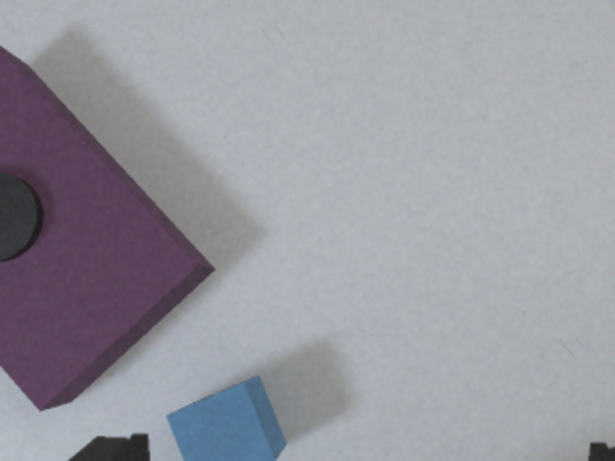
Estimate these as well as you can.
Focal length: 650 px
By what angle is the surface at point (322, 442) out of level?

Approx. 0 degrees

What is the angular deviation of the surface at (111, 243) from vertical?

Approx. 90 degrees

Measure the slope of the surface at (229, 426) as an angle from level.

Approx. 0 degrees

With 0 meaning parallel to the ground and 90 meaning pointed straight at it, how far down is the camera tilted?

Approx. 80 degrees

